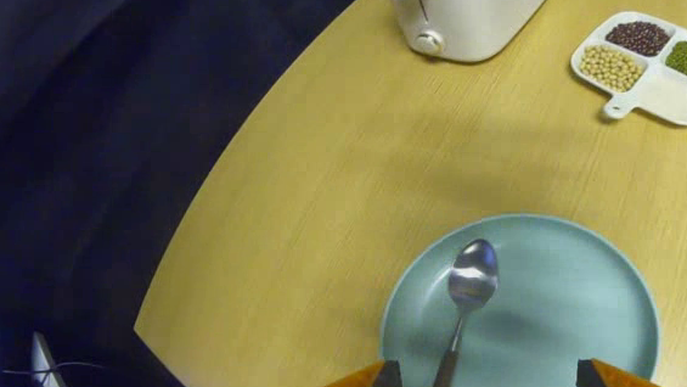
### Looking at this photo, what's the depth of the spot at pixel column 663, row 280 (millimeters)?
215mm

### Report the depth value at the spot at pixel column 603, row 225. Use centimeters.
26cm

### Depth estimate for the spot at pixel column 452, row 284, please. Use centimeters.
29cm

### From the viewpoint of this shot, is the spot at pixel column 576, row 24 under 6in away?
no

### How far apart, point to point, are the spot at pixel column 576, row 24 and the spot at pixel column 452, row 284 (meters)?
0.39m

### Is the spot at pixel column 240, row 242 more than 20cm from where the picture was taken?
yes

